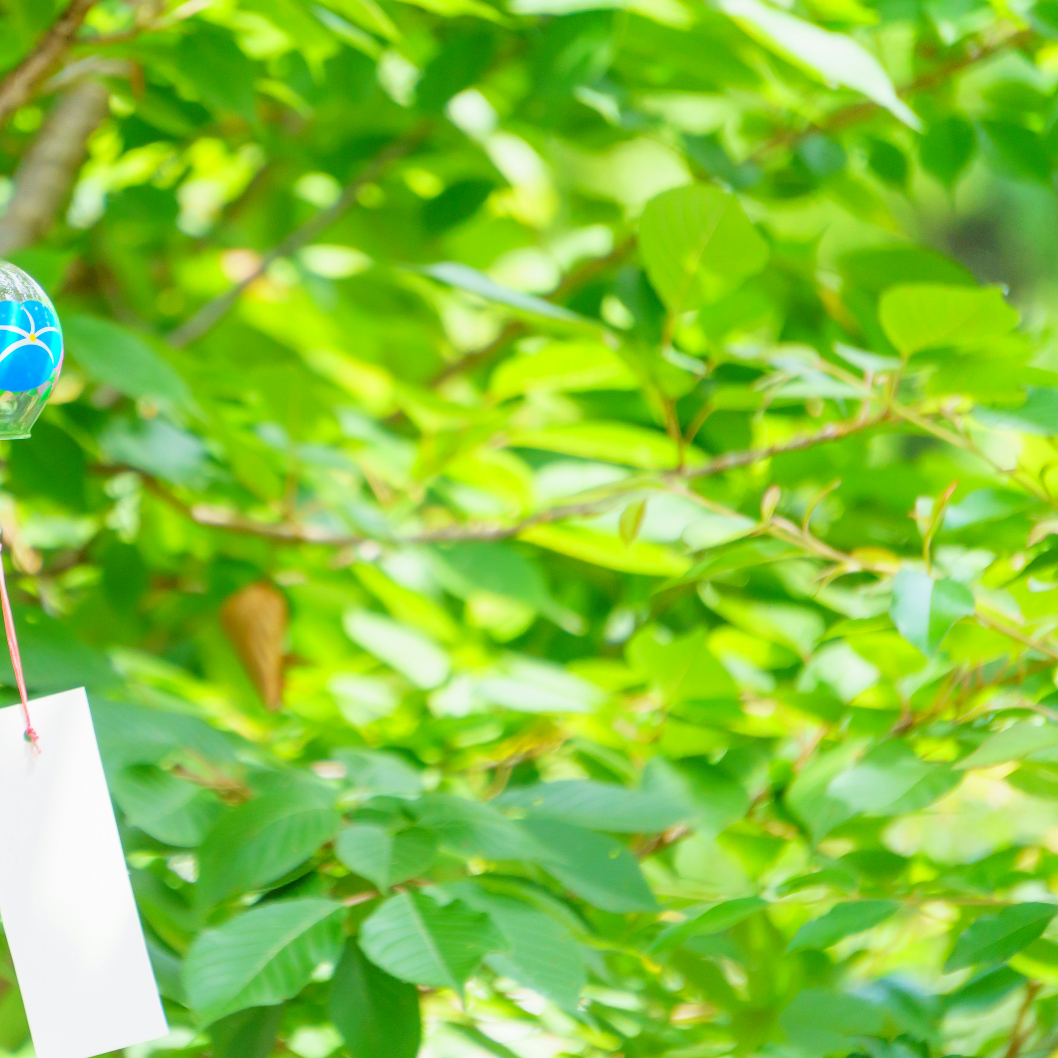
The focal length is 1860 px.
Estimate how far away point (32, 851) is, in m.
0.631
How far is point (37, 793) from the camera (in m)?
0.635
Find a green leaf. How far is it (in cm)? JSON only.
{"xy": [598, 806], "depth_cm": 69.6}
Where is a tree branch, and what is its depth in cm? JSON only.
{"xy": [528, 520], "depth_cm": 86.9}
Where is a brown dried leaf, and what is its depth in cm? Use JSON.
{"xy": [258, 635], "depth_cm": 96.3}
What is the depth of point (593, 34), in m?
0.852
